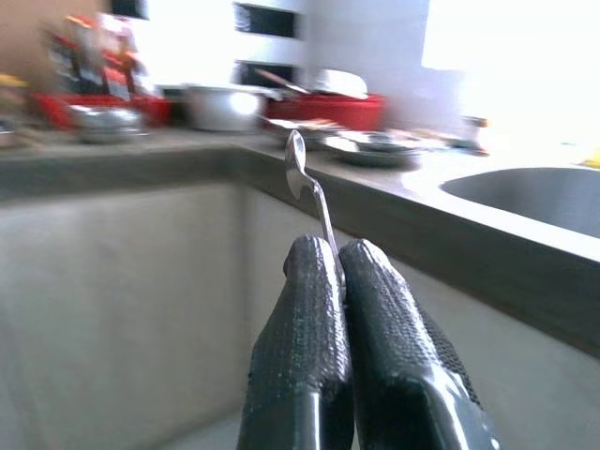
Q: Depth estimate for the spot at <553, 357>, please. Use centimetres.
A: approx. 35.1 cm
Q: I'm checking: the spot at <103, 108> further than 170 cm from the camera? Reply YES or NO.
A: NO
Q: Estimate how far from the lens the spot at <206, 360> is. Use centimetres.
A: approx. 87.3 cm
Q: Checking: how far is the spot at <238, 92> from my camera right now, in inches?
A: approx. 34.7 in
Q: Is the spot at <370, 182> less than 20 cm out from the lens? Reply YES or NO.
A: NO
